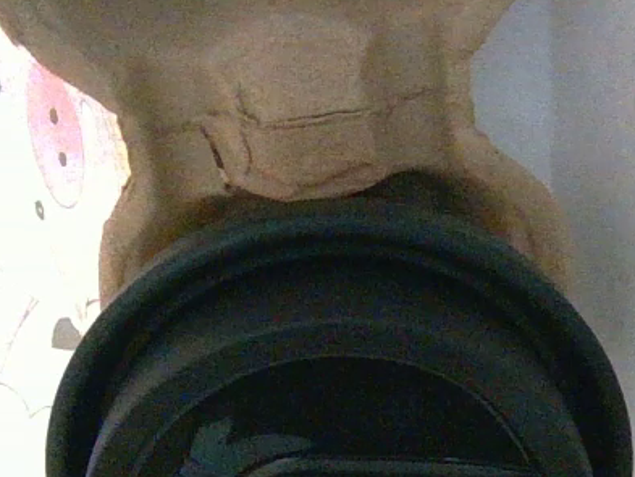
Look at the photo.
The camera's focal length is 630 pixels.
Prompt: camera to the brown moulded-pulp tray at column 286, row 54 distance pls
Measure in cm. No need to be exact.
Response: Somewhere near 12 cm.

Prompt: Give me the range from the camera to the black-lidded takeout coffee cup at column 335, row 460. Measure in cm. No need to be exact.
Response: I'd say 8 cm.

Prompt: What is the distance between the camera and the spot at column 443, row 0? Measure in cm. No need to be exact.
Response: Maybe 12 cm.

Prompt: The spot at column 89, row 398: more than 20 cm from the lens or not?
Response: No

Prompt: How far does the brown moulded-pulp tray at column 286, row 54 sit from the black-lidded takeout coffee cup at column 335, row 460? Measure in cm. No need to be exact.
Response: I get 7 cm.

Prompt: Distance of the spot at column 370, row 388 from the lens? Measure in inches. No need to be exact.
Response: Its depth is about 3 in.

